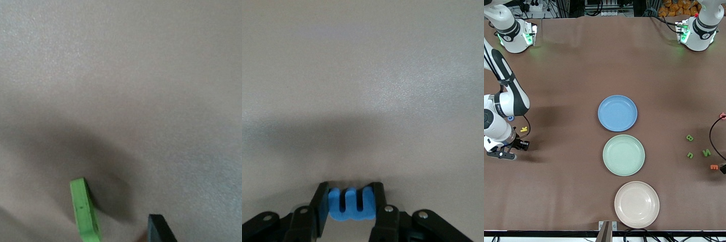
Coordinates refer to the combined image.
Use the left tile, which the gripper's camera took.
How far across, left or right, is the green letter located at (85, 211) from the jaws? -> right: 1.2 cm
